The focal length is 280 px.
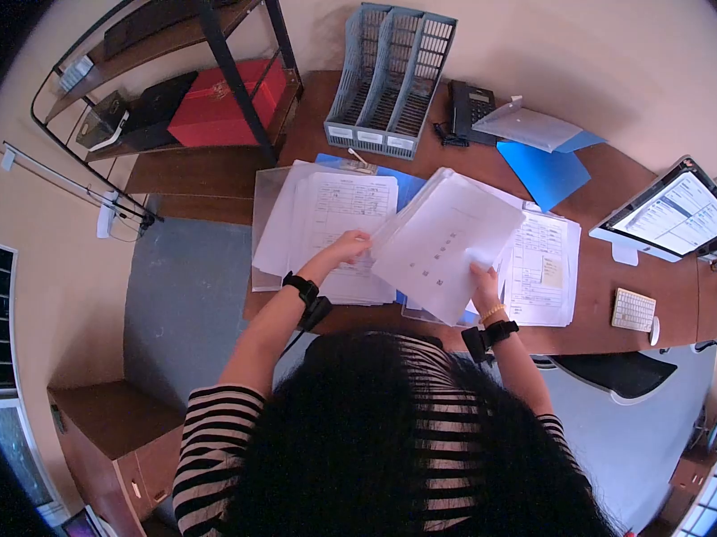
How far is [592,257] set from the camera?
605 millimetres

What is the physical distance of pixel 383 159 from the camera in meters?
0.666

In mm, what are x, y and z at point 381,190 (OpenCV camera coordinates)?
(53, -185, 630)

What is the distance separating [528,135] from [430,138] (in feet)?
0.869

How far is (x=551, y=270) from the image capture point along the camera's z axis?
58.6cm

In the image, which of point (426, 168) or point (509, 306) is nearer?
point (509, 306)

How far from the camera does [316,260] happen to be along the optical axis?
0.466 meters

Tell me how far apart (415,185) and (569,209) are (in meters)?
0.502

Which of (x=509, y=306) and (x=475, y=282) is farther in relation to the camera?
(x=509, y=306)

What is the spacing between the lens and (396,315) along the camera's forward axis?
0.607 meters

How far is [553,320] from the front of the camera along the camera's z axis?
0.566 metres

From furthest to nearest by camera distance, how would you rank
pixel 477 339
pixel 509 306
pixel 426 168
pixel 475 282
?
pixel 426 168
pixel 509 306
pixel 475 282
pixel 477 339

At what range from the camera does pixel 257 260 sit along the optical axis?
627 millimetres

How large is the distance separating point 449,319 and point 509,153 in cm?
49.3

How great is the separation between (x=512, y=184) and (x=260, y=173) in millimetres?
658

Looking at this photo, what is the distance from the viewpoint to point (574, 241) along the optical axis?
0.593 metres

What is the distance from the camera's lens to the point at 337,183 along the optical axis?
633mm

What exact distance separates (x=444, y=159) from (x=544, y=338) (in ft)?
1.837

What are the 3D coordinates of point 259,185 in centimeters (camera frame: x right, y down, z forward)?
(-25.7, -21.0, 65.2)

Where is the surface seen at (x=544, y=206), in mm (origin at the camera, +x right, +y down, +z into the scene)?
(506, -172, 612)

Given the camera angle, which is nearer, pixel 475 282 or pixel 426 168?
pixel 475 282

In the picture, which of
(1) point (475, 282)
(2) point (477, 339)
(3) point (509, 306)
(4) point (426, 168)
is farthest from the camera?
(4) point (426, 168)

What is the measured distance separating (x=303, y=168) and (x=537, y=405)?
0.700m
